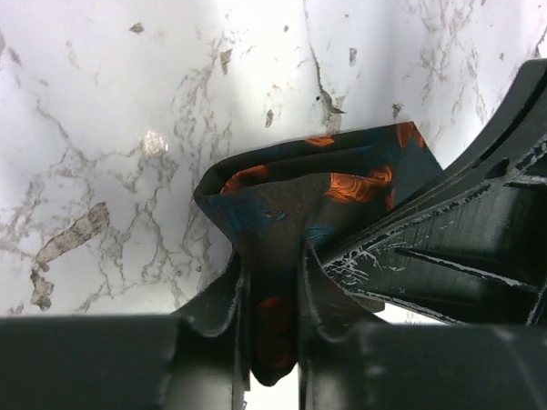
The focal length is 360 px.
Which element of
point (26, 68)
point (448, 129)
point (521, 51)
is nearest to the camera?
point (26, 68)

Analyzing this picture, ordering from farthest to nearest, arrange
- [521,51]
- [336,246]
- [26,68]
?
[521,51], [336,246], [26,68]

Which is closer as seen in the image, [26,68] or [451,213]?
[26,68]

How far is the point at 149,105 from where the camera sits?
0.409ft

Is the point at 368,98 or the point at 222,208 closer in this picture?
the point at 222,208

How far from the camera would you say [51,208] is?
0.115m

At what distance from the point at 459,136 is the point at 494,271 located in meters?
0.141

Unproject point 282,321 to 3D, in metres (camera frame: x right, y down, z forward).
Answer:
(0.003, 0.040, 0.123)

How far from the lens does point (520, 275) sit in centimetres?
12.5

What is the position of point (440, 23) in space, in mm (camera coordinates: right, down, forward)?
(96, -105, 202)

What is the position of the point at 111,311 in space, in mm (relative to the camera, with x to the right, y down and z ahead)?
(-61, 40, 134)

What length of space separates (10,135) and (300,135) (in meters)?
0.108

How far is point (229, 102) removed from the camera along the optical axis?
0.141 metres

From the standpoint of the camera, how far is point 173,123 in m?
0.131

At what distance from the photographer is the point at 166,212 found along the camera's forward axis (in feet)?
0.450

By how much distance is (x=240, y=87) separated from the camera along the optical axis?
0.467 feet

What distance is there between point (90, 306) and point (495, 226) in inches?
5.92

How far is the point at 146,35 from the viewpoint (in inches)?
4.68

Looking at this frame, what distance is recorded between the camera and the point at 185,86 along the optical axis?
0.130 metres

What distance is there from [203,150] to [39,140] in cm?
5.4

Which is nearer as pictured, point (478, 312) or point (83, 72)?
point (83, 72)

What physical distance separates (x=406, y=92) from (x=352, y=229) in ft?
0.316

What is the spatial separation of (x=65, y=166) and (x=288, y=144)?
8.7cm
